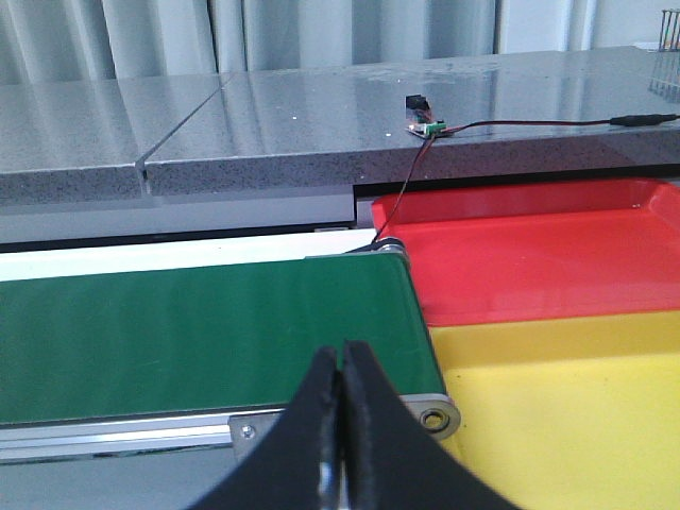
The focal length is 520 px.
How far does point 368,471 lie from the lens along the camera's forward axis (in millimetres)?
69

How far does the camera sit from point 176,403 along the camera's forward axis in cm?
26.9

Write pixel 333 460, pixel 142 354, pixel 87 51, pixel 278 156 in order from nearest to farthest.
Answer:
pixel 333 460, pixel 142 354, pixel 278 156, pixel 87 51

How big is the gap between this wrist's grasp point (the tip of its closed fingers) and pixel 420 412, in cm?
15.9

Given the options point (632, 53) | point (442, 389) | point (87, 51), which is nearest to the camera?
point (442, 389)

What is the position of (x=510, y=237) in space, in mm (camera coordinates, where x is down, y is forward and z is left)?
(-6, 554, -184)

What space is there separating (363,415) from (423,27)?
3.751 feet

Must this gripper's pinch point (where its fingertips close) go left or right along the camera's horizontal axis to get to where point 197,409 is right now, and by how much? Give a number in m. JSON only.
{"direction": "left", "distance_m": 0.073}

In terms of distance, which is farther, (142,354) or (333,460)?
(142,354)

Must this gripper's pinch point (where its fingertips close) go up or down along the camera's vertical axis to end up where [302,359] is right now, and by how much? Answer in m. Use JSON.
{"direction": "down", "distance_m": 0.033}

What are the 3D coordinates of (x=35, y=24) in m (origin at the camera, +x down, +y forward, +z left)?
(-0.454, 1.098, 0.627)

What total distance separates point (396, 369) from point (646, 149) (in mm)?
432

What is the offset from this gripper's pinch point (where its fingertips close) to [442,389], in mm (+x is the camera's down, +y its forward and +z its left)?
(42, 149, -51)

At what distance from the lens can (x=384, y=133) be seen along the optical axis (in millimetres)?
604

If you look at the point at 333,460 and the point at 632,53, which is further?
the point at 632,53

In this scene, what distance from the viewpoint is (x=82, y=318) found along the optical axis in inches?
13.58

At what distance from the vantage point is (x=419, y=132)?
1.910 feet

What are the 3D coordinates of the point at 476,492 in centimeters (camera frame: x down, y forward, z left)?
(2.9, 6.2, -1.7)

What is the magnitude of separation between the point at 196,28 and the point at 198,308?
2.944 ft

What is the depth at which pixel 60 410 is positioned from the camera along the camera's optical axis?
27.0 cm

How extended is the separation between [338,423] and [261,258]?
0.480m

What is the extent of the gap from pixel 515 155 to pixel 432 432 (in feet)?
1.220

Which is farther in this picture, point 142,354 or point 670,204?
point 670,204

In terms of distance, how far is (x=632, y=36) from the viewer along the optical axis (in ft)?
3.606

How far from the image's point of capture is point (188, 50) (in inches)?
43.36

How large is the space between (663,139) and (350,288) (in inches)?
16.02

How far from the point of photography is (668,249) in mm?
514
